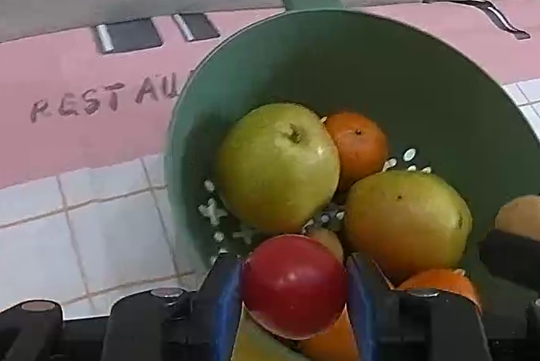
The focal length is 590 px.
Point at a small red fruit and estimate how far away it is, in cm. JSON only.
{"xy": [295, 286], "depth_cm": 13.6}
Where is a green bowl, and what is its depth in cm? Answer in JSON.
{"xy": [326, 58], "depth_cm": 32.5}
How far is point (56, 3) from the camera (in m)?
0.36
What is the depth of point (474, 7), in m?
0.50
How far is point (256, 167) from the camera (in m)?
0.27
